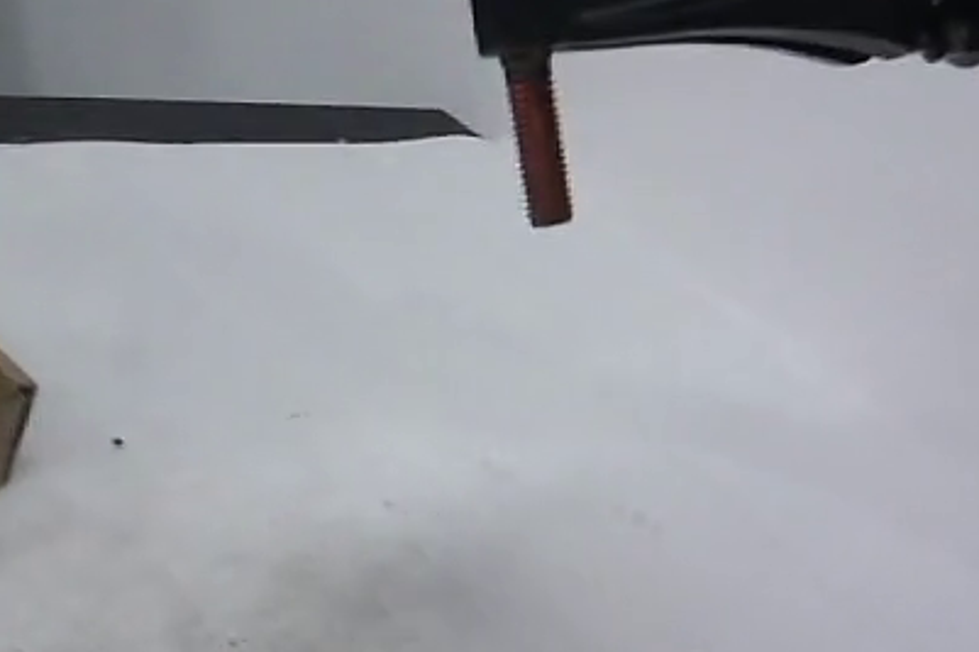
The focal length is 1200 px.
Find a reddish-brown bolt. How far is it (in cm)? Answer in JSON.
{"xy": [531, 86], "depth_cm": 21.8}
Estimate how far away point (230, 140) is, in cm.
71.1
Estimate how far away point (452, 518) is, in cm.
49.9
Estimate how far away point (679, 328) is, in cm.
77.1
